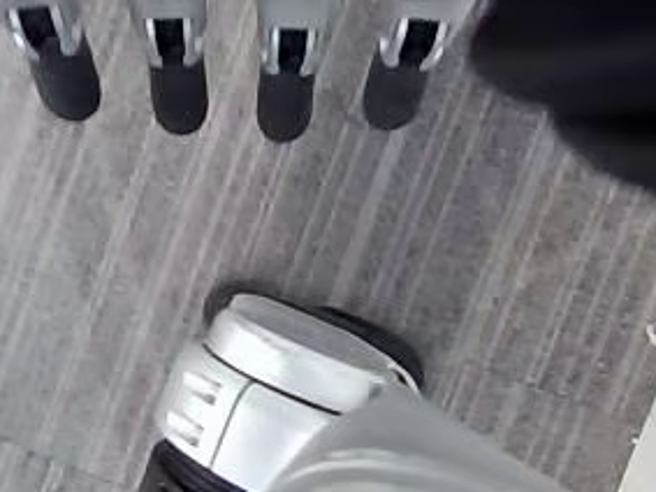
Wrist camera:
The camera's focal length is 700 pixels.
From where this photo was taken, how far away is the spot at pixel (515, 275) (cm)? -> around 54.2cm
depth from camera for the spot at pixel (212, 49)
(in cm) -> around 52.5cm
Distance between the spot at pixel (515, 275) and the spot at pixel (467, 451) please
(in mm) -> around 425mm
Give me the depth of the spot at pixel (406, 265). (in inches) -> around 21.2in
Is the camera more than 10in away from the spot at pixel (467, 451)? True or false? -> false
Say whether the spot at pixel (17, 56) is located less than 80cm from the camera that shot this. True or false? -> true
